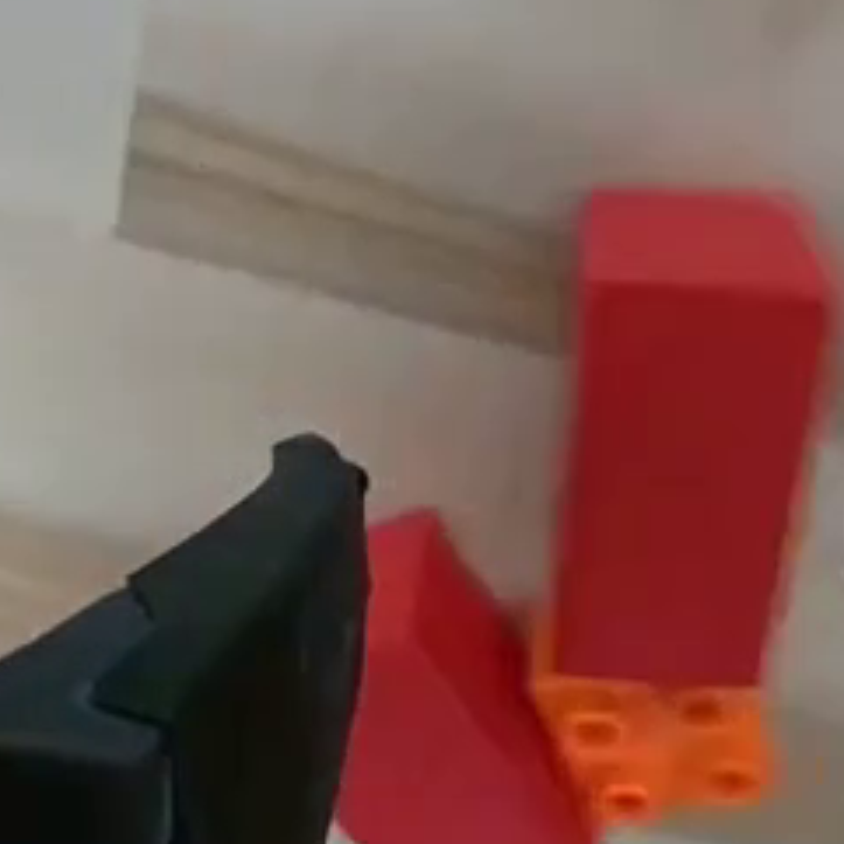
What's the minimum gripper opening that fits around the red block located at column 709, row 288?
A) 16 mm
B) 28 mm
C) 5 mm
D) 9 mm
B) 28 mm
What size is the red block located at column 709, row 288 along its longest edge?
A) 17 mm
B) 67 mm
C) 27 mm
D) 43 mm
B) 67 mm
